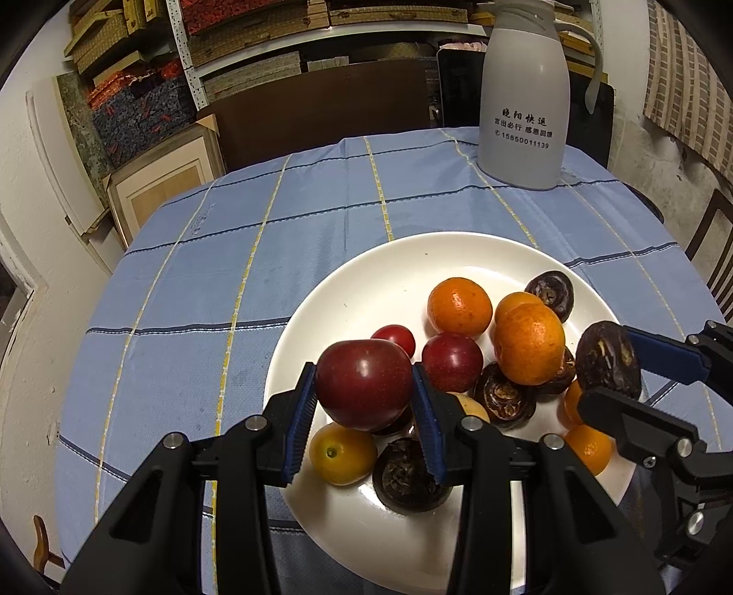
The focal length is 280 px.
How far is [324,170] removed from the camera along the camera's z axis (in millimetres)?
424

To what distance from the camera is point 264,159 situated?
0.97m

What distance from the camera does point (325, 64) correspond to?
779 millimetres

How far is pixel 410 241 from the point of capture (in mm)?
226

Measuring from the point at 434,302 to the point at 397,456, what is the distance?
0.10 meters

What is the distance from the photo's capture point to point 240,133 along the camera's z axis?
0.88 metres

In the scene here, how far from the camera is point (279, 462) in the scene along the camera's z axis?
2.52 inches

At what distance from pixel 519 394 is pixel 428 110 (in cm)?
112.1

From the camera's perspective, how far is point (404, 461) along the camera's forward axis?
0.12 metres

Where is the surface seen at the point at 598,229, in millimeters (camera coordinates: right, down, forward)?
(306, -93, 263)

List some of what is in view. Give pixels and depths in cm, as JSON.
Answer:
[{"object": "red plum", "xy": [364, 387], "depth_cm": 9.7}]

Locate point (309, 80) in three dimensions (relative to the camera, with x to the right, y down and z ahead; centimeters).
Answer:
(-19.5, -80.3, 78.2)

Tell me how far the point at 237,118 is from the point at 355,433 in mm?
1137

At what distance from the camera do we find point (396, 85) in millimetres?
823

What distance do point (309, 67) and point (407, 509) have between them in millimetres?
1213

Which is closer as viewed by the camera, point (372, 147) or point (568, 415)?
point (568, 415)

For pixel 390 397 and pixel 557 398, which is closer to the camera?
pixel 390 397

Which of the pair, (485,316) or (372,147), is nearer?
(485,316)
